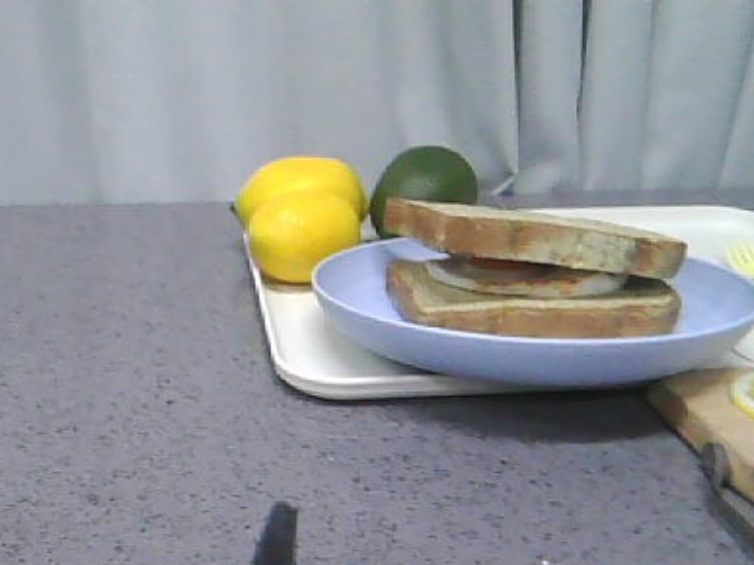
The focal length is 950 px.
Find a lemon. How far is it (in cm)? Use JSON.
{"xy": [297, 228], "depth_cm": 57.3}
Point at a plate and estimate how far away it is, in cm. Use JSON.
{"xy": [737, 301], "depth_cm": 48.0}
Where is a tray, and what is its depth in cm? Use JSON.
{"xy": [314, 355], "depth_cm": 51.2}
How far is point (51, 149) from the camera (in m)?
0.740
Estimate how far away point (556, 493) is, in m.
0.397
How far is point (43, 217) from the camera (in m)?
0.739
